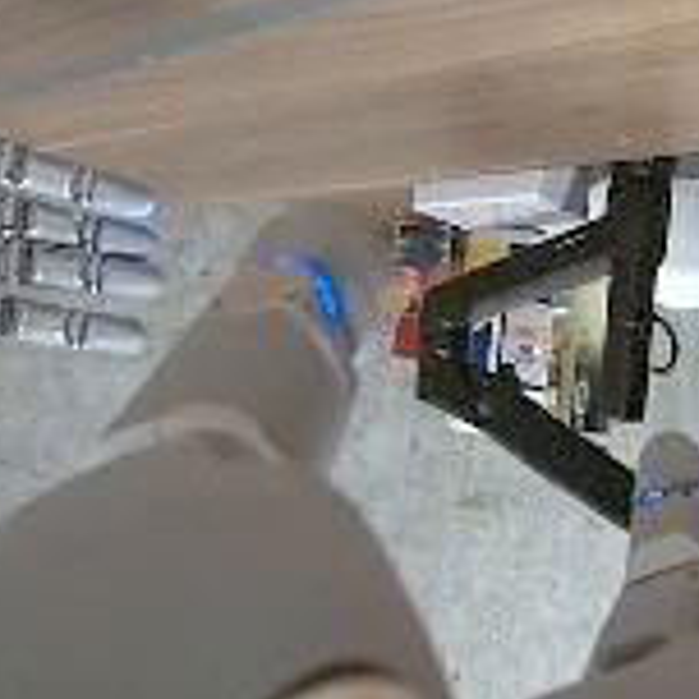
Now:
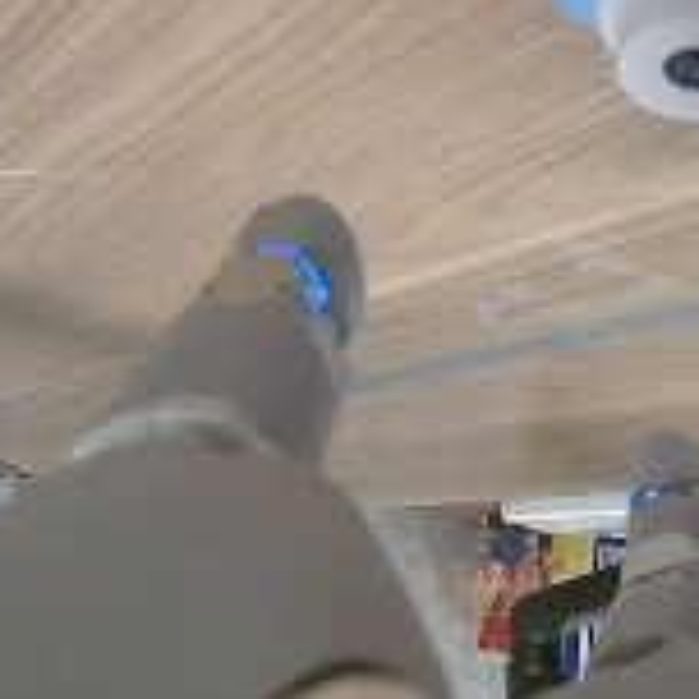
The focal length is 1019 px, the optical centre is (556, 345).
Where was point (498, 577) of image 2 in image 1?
[411, 281]
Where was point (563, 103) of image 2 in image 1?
out of view
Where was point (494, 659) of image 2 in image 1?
[410, 366]
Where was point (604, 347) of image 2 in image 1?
out of view
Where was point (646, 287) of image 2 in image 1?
out of view
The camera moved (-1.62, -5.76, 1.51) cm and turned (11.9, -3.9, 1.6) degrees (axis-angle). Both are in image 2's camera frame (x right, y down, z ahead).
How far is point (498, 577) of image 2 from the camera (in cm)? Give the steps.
In image 1: (411, 281)
Lens distortion: small, but non-square pixels can throw off triangulation
Depth by eye ~ 111.2 cm
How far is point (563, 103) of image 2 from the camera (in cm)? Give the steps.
In image 1: out of view, so can't triangulate
Depth by eye ~ 26.4 cm
